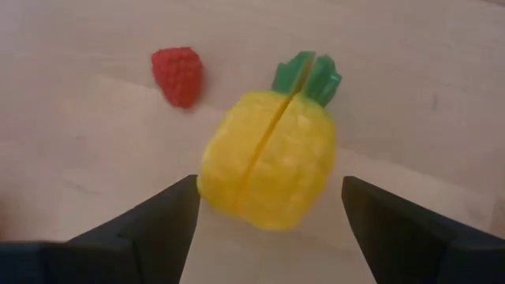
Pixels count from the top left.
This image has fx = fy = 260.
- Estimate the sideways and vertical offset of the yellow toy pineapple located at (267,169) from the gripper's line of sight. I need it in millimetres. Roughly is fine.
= 5 to the left / 17 up
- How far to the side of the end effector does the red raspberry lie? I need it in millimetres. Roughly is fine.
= 44 to the left
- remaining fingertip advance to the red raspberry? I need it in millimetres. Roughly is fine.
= 23
